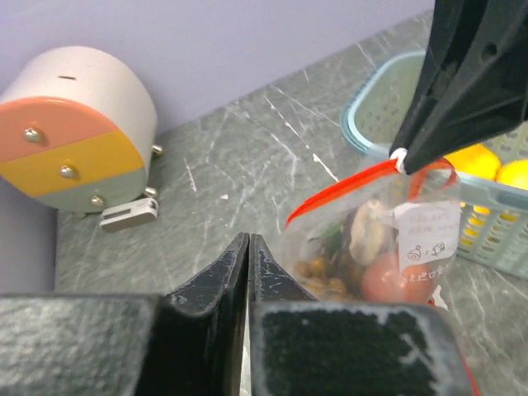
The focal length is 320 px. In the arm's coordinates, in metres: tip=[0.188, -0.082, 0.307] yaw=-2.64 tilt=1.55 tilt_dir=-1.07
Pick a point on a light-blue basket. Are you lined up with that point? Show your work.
Light-blue basket: at (493, 226)
Spot straight below the gripper: (322, 373)
Offset right in the picture ≈ 0.195 m
Offset up in the picture ≈ 0.108 m
Picture right, in the arm's axes = (cos(yaw), sin(yaw)) = (cos(-2.64), sin(-2.64)) = (-0.877, -0.481)
Picture up, in the arm's axes = (-sin(yaw), cos(yaw)) = (0.481, -0.877)
Move = offset right · picture right + offset up · picture up = 0.195 · (-0.877, -0.481) + 0.108 · (0.481, -0.877) = (-0.119, -0.189) m
Target = tip + move = (0.188, -0.082) + (-0.119, -0.189) = (0.069, -0.271) m
Length of the move = √((-0.119)² + (-0.189)²) = 0.223 m
Lined up (within 0.02 m)? 0.223 ≥ 0.02, so no
